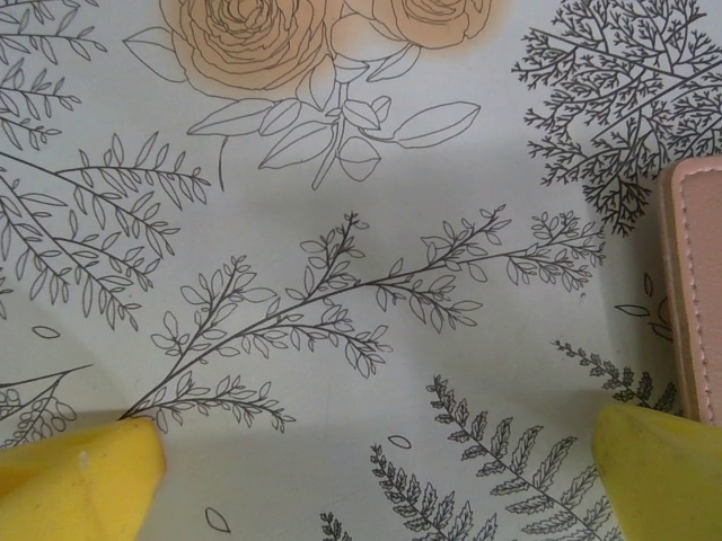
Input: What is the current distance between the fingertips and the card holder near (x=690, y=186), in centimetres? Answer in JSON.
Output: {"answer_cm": 8.6}
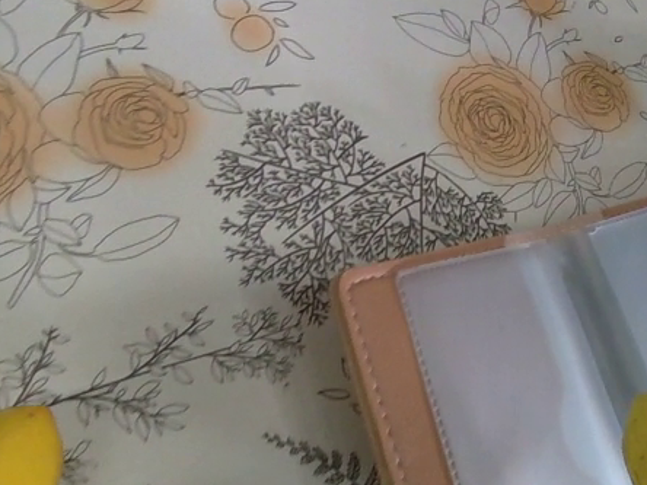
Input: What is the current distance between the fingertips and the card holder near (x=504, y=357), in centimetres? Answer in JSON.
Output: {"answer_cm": 6.9}
